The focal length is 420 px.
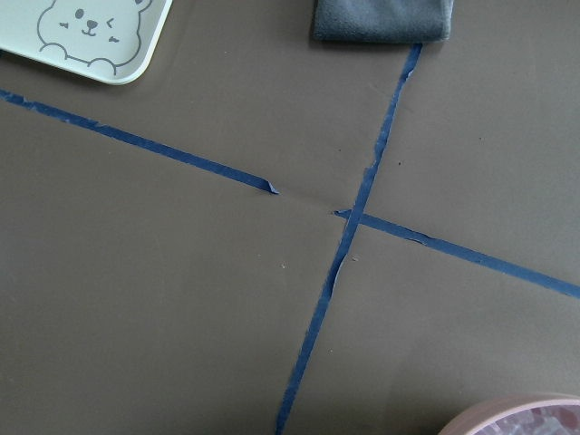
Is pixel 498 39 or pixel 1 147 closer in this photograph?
pixel 498 39

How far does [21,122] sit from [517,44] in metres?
0.477

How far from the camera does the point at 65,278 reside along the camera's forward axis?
0.400m

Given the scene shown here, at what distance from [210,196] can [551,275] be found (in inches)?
12.15

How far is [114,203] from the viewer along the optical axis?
40.1 cm

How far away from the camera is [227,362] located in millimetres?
380

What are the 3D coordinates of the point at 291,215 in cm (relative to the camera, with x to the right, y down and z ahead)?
(0.0, -0.1, 38.4)

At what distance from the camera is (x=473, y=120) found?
374mm

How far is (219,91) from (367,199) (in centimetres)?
17.3

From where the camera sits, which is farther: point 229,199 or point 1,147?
point 1,147

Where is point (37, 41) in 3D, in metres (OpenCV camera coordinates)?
(-0.254, -0.176, 0.419)

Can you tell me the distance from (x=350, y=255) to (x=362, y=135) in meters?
0.110

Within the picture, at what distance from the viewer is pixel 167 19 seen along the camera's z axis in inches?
16.08

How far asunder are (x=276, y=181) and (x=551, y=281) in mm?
254

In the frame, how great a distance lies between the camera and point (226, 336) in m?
0.382

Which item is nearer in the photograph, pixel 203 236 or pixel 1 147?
pixel 203 236

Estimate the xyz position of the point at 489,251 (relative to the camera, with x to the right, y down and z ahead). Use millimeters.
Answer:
(173, 31, 365)

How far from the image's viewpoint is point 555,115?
1.205 feet

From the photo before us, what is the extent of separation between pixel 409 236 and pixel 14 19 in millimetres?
446

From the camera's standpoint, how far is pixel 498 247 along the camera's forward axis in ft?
1.196

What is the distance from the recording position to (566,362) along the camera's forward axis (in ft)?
1.158
